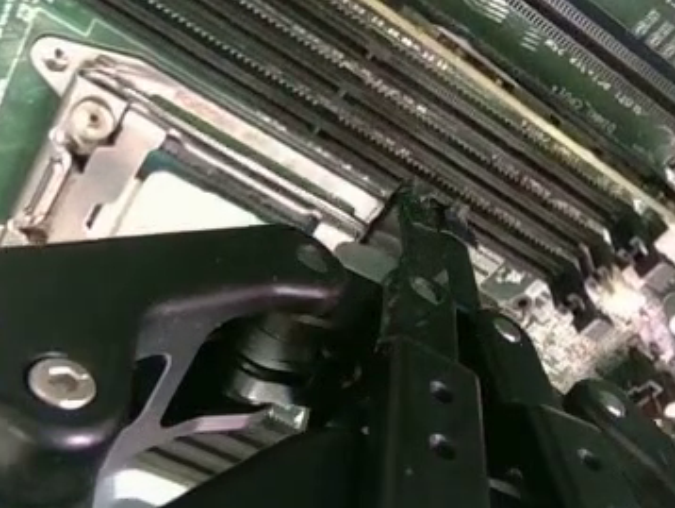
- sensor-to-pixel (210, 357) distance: 10.7 centimeters
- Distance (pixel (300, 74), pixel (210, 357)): 7.4 centimeters
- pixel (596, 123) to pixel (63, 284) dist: 12.3 centimeters
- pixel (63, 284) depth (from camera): 8.3 centimeters
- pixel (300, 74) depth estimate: 15.8 centimeters
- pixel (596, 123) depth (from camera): 16.4 centimeters
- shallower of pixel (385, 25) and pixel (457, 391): pixel (457, 391)
